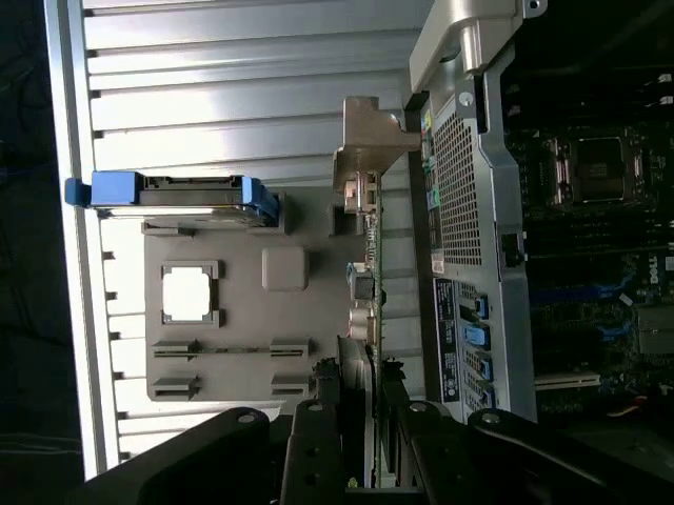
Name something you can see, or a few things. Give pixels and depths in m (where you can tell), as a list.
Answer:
- gpu [371, 268]
- case wall [474, 210]: 0.274 m

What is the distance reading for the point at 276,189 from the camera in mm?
368

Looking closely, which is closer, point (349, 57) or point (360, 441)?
point (360, 441)

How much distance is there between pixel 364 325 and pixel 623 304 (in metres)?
0.36

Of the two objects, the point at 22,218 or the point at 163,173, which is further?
the point at 22,218

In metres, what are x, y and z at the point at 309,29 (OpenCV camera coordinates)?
(-0.026, -0.226, 0.407)

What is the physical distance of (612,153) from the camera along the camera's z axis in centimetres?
39.0

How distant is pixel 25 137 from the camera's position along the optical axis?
48.00 inches

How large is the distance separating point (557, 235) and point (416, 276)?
0.14m

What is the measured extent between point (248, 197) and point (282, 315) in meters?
0.18

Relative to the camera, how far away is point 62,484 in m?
1.25

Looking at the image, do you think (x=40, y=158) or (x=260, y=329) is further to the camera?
(x=40, y=158)

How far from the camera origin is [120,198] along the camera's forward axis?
0.813 feet

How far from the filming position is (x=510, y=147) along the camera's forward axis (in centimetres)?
39.1

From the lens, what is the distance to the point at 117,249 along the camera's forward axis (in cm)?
40.7

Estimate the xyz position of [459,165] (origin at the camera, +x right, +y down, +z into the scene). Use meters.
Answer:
(0.089, -0.066, 0.297)

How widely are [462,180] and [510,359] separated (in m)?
0.12

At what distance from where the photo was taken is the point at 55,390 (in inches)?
47.84
